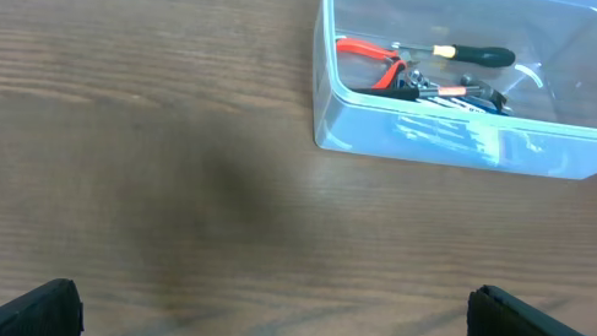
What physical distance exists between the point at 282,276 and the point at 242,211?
0.063m

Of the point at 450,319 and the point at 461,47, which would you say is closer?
the point at 450,319

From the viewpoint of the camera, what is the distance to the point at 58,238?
0.967 ft

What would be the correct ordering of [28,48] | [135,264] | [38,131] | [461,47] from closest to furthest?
1. [135,264]
2. [38,131]
3. [28,48]
4. [461,47]

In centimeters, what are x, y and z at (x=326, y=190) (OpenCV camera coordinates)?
(2.5, 2.0, 36.4)

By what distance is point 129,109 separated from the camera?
1.172 feet

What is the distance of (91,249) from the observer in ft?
0.972

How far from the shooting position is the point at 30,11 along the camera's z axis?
0.383 meters

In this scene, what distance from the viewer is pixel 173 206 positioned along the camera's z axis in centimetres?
32.6

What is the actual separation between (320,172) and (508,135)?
159mm

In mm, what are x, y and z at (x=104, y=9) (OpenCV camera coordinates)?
(-204, -167, 404)

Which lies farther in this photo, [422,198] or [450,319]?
[422,198]

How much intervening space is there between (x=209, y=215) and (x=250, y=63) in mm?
172

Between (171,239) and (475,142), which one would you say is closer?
(171,239)

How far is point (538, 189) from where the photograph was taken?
41.6 cm

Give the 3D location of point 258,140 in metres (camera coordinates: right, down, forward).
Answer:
(-0.038, -0.026, 0.372)

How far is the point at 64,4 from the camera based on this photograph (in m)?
0.396

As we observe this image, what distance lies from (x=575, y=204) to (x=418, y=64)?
0.709ft

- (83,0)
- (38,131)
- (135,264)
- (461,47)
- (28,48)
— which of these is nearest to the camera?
(135,264)

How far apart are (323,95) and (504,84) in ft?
0.851

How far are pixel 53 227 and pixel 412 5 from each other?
404 mm

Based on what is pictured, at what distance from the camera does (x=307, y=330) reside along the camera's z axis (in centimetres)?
30.5

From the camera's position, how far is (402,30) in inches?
18.21
